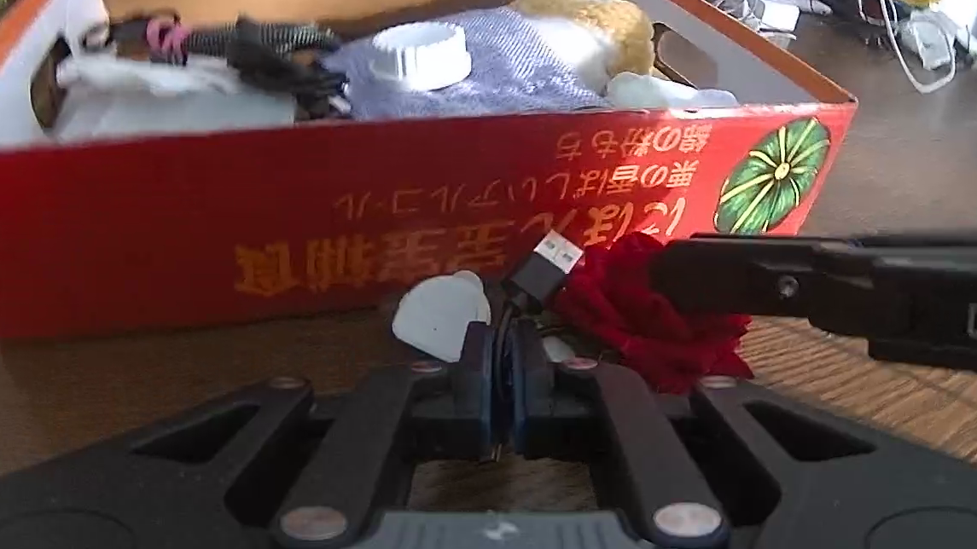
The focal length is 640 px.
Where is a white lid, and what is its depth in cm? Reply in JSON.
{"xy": [419, 55], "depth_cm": 23.9}
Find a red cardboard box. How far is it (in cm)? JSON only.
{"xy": [310, 216], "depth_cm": 16.6}
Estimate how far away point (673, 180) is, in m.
0.214
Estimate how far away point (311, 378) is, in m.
0.171
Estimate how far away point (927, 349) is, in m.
0.093
